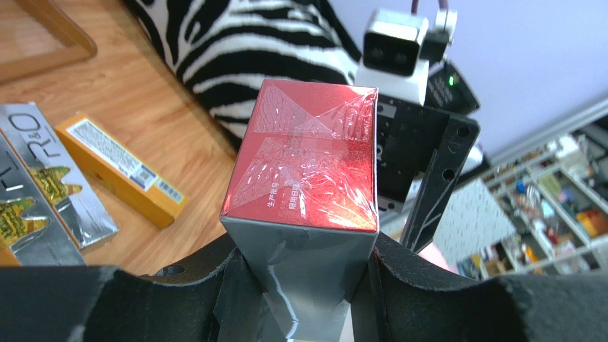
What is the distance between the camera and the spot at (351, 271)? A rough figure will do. That's 0.10 metres.
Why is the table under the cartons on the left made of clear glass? It isn't clear glass; the surface under those cartons looks like brown wood.
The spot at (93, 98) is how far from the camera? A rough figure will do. 0.48 metres.
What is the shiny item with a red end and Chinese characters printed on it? It is a box with a shiny, wrapped-looking red end.
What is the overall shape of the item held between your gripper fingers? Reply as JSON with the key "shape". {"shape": "rectangular box"}
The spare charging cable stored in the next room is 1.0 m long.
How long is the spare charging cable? The spare charging cable is 1.0 m long.
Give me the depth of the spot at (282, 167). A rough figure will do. I'd say 0.09 metres.
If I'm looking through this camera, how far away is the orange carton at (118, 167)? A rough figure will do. It's about 0.41 metres away.
